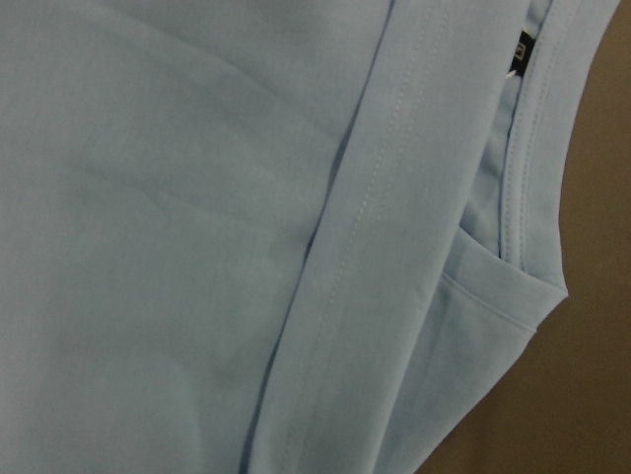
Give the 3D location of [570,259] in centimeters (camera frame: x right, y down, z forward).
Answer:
(9.8, 0.9, 17.6)

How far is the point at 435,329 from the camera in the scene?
0.168 meters

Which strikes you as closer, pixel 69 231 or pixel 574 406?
pixel 69 231

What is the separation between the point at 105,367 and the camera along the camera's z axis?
0.501 ft

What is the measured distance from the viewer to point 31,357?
149 millimetres

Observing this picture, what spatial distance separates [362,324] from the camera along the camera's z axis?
16.4 centimetres

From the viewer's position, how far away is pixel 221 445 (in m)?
0.160

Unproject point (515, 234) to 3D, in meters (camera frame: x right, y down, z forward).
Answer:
(0.075, 0.000, 0.172)

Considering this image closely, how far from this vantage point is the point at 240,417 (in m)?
0.161

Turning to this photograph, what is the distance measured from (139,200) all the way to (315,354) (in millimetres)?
81

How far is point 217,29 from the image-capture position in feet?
0.524

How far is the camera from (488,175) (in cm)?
17.2

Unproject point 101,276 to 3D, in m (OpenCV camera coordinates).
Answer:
(-0.073, 0.014, 0.154)

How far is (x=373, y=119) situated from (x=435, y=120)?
0.076ft

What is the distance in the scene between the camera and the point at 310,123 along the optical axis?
0.535 feet

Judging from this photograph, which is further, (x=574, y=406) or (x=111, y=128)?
(x=574, y=406)

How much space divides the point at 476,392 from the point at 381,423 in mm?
37

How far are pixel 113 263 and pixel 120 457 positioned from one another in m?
0.066

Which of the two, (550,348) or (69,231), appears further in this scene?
(550,348)

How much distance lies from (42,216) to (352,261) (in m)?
0.106

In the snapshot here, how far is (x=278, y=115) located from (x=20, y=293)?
10.5cm
